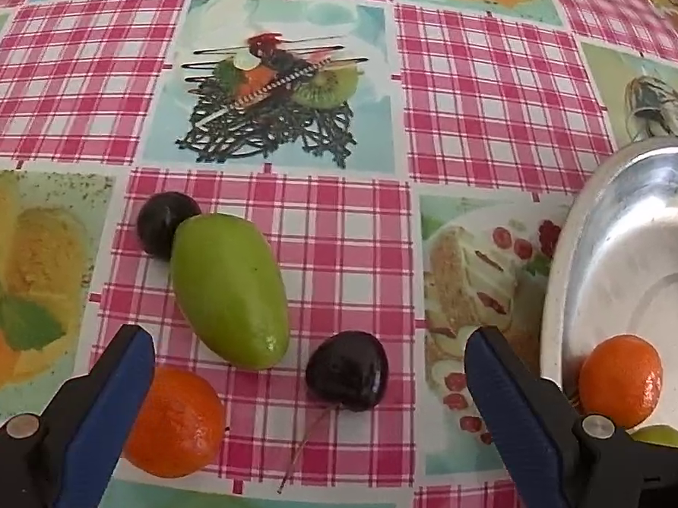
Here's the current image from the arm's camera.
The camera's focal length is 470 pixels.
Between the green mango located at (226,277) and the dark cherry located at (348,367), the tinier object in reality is the dark cherry.
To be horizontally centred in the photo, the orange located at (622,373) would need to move left.
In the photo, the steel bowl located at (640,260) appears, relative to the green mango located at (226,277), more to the right.
